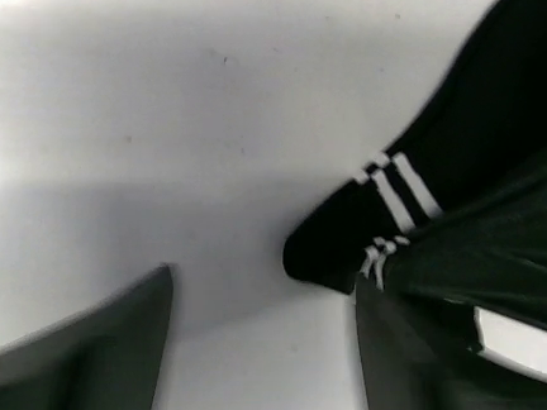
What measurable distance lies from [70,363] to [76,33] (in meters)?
0.089

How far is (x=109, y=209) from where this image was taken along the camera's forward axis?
14.6cm

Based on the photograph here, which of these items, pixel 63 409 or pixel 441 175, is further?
pixel 441 175

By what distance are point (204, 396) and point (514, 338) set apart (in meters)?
0.153

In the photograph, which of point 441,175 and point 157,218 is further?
point 441,175

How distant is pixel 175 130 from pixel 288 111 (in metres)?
0.036

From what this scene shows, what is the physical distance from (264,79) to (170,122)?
0.031 meters

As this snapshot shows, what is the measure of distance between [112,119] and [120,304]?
56 mm

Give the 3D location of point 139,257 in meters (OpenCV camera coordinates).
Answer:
(-0.041, 0.016, 0.154)

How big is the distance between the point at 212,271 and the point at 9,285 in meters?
0.060

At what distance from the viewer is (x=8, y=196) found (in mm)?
135

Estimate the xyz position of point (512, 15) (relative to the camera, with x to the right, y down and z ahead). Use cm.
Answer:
(8.4, -6.7, 17.5)

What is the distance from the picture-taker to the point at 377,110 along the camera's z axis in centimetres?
17.0

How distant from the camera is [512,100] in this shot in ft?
0.601

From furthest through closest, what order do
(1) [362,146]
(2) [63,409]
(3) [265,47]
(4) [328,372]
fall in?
1. (4) [328,372]
2. (1) [362,146]
3. (3) [265,47]
4. (2) [63,409]

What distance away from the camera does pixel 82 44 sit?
131 mm

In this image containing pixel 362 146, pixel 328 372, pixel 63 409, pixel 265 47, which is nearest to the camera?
pixel 63 409

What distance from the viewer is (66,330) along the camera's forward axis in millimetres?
94

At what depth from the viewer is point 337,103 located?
16.3 centimetres

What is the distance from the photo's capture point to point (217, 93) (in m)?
0.148

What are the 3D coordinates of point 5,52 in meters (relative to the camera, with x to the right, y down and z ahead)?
(-0.067, -0.038, 0.125)

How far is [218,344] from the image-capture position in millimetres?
174

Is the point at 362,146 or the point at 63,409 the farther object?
the point at 362,146
